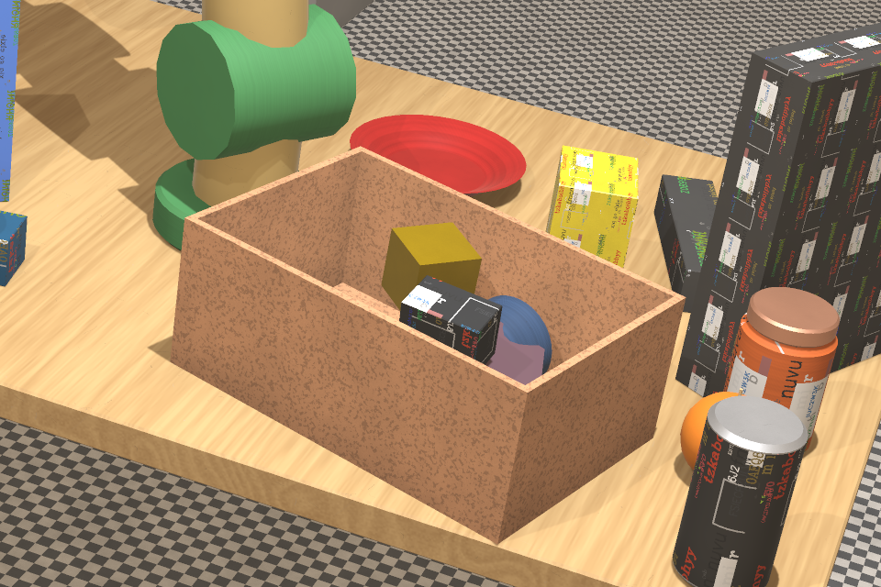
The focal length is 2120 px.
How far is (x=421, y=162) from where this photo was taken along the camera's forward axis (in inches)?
75.47

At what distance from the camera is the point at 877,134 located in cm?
157.5

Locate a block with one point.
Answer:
(429, 259)

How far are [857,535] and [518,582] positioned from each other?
141.3 cm

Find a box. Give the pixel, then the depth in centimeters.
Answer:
[453, 317], 146.1 centimeters

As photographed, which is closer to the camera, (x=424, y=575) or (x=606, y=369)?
(x=606, y=369)

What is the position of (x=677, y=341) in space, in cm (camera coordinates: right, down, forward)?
(19.0, 3.9, 170.3)

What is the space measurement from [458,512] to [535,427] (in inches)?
3.41

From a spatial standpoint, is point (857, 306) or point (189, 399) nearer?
point (189, 399)

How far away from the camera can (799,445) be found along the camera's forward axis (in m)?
1.36

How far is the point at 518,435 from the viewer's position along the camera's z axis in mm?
1378

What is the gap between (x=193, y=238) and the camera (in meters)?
1.50

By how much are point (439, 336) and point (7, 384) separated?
1.014ft

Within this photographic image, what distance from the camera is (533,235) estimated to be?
1.57 m

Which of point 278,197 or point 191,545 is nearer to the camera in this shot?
point 278,197

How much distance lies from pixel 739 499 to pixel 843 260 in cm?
32.8

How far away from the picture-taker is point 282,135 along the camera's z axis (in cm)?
167.5

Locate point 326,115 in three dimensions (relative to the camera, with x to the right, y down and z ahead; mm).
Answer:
(-91, -142, 1691)

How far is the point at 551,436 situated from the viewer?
55.85 inches
